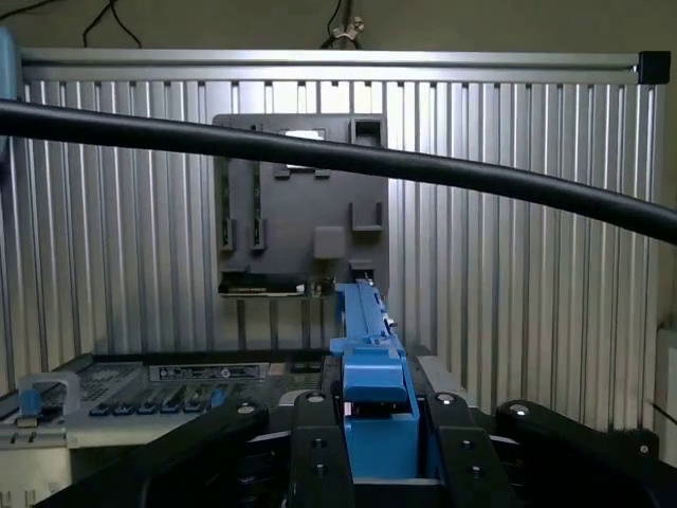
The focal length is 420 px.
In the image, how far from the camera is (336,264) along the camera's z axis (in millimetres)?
500

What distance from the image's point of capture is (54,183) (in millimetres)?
488

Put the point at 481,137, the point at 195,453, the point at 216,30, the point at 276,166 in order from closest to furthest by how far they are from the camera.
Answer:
1. the point at 195,453
2. the point at 276,166
3. the point at 481,137
4. the point at 216,30

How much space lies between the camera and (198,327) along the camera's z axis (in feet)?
1.660

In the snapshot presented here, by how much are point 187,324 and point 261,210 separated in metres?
0.166

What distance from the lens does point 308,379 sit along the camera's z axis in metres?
0.447

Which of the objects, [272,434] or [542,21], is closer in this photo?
[272,434]

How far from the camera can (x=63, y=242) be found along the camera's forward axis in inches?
19.35

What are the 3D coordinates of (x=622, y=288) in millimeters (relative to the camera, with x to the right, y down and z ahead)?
(366, 38, 530)

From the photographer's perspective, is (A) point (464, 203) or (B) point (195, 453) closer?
(B) point (195, 453)

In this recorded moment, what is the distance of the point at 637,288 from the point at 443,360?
0.268 m

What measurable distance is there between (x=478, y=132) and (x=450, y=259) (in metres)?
0.161

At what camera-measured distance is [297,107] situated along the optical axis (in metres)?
0.496

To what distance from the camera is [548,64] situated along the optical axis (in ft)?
1.678

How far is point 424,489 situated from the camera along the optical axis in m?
0.079

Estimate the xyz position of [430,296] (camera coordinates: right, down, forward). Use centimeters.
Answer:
(11.4, 4.8, 51.9)

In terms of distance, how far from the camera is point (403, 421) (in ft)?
0.360

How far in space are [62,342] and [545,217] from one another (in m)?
0.613

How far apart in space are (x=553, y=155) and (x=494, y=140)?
78mm

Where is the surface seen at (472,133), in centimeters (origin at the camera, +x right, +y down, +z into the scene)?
(16.5, -15.3, 51.0)

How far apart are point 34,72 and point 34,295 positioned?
26.2 cm

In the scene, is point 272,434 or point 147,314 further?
point 147,314

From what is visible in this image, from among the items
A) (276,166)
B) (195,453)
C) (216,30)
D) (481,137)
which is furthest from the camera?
(216,30)
